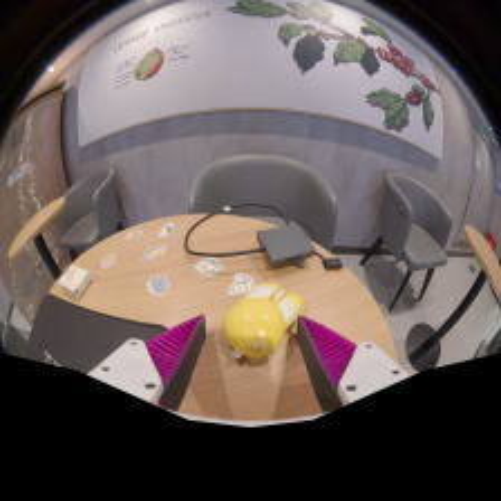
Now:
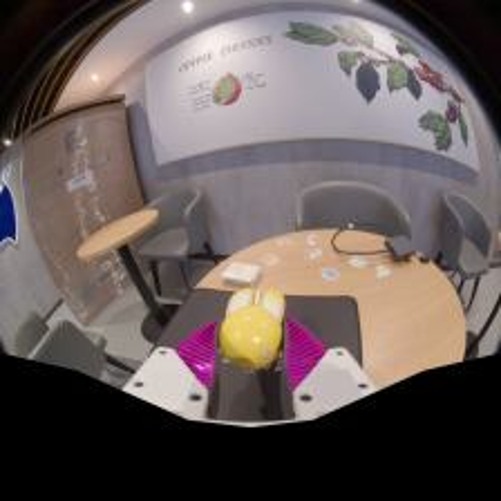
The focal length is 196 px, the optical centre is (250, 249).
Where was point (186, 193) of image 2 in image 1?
[101, 174]
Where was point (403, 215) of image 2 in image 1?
[327, 194]
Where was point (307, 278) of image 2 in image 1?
[130, 289]
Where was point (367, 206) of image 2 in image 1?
[286, 183]
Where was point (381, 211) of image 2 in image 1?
[301, 188]
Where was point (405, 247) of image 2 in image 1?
[293, 246]
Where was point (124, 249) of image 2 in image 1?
[40, 241]
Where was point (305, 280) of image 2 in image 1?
[126, 293]
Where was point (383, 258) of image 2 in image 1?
[254, 260]
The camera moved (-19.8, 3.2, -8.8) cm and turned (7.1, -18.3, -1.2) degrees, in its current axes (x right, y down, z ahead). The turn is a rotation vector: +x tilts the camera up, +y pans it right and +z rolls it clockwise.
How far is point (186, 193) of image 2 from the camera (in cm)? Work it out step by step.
Match in image 1: (101, 174)
Lens distortion: too large to triangulate
Depth ~ 162.5 cm
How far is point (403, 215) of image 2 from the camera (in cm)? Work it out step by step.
Match in image 1: (327, 194)
Lens distortion: too large to triangulate
Depth ~ 73.2 cm
